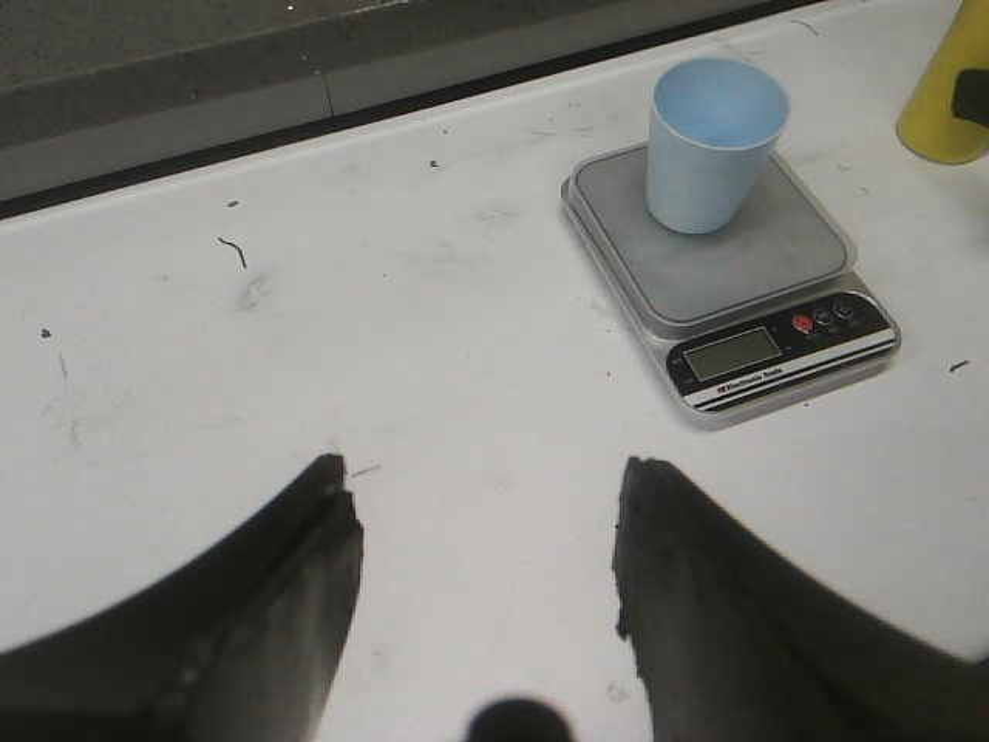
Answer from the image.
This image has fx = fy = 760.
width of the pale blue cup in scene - 6.9 cm
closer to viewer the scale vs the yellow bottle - The scale
